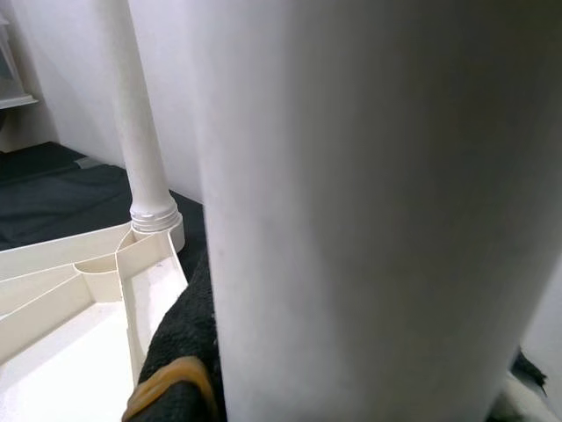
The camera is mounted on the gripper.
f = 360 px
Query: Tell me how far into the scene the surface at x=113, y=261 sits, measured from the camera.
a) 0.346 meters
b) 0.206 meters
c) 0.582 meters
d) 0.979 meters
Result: a)
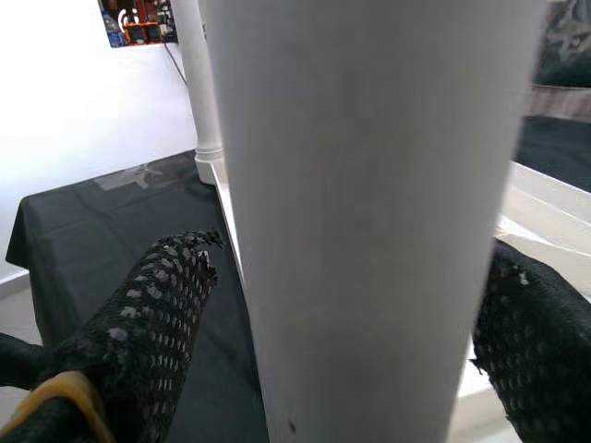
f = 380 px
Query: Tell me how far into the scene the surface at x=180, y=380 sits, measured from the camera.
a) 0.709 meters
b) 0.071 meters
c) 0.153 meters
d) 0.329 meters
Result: b)
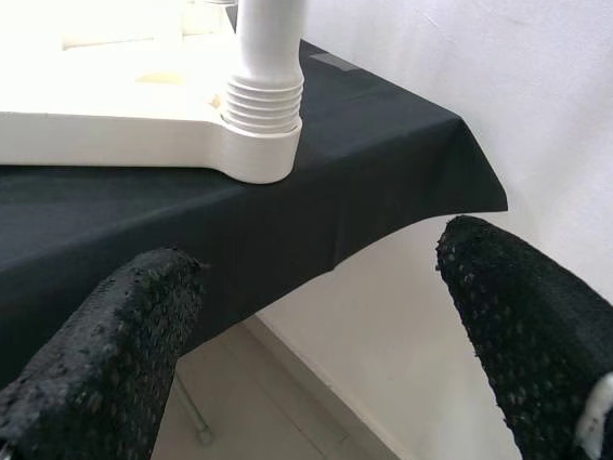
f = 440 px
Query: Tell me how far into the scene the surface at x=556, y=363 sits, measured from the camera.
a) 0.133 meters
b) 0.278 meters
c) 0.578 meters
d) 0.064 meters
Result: d)
